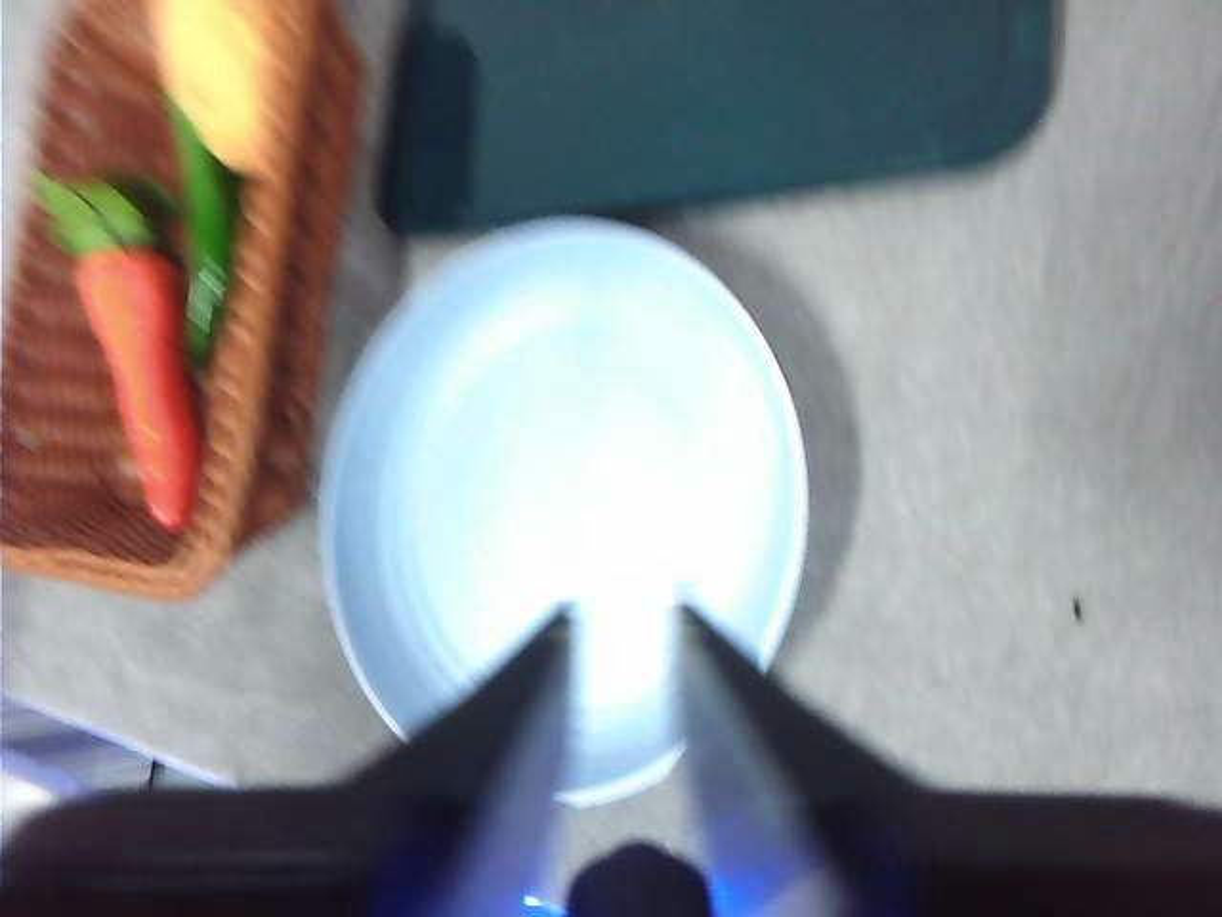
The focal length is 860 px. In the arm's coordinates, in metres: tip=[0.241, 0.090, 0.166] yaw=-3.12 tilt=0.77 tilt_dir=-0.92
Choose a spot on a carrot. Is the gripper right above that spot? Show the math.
Carrot: at (140, 373)
Spot straight below the gripper: (886, 660)
Gap right in the image ≈ -0.311 m
Gap up in the image ≈ 0.121 m
Image right, in the arm's axes = (cos(yaw), sin(yaw)) = (cos(-3.12), sin(-3.12)) = (-1.000, -0.022)
Image up, in the arm's axes = (-sin(yaw), cos(yaw)) = (0.022, -1.000)
Move = gap right * image right + gap up * image up = -0.311 * (-1.000, -0.022) + 0.121 * (0.022, -1.000) = (0.314, -0.114) m
Goal = tip + move = (0.241, 0.090) + (0.314, -0.114) = (0.555, -0.024) m
Length of the move = sqrt(0.314^2 + (-0.114)^2) = 0.334 m
Lined up (within 0.02 m)? 0.334 >= 0.02, so no
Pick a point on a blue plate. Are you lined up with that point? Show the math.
Blue plate: at (575, 461)
Spot straight below the gripper: (886, 660)
Gap right in the image ≈ -0.109 m
Gap up in the image ≈ 0.069 m
Image right, in the arm's axes = (cos(yaw), sin(yaw)) = (cos(-3.12), sin(-3.12)) = (-1.000, -0.022)
Image up, in the arm's axes = (-sin(yaw), cos(yaw)) = (0.022, -1.000)
Move = gap right * image right + gap up * image up = -0.109 * (-1.000, -0.022) + 0.069 * (0.022, -1.000) = (0.111, -0.067) m
Goal = tip + move = (0.241, 0.090) + (0.111, -0.067) = (0.352, 0.023) m
Length of the move = sqrt(0.111^2 + (-0.067)^2) = 0.130 m
Lined up (within 0.02 m)? 0.130 >= 0.02, so no
